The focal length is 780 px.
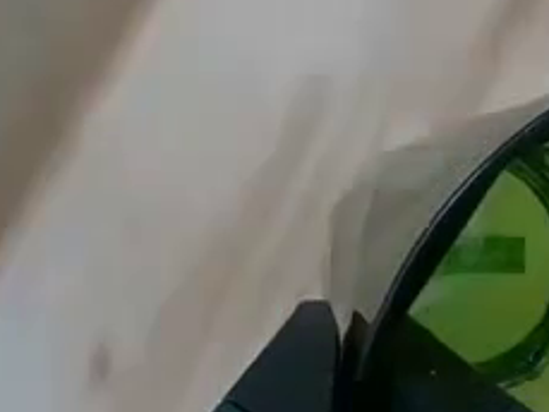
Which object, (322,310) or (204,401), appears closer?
(322,310)

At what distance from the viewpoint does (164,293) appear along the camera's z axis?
0.22 metres

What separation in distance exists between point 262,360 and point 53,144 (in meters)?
0.15

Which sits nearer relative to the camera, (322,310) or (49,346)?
(322,310)

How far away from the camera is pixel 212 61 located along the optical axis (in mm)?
225

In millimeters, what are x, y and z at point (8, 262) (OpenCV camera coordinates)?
(-73, 15, 212)

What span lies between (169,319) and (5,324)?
44 millimetres

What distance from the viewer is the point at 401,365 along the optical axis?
8.3 centimetres

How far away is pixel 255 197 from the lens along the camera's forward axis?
0.23 meters

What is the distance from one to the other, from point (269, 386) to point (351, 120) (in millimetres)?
161

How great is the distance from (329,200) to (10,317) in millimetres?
95

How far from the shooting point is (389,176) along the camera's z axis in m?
0.23

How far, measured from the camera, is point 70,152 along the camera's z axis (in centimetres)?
21.7

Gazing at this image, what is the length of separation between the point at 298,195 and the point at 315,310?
0.13m

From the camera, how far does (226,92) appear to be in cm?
22.5

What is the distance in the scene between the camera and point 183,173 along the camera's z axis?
222 mm

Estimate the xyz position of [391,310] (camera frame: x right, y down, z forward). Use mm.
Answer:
(14, 12, 89)

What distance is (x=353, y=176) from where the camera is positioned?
23.0 cm

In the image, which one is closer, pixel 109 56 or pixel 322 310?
pixel 322 310

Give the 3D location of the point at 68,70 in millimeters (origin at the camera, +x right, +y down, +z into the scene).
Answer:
(-58, -38, 218)

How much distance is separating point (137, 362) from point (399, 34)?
0.12 metres
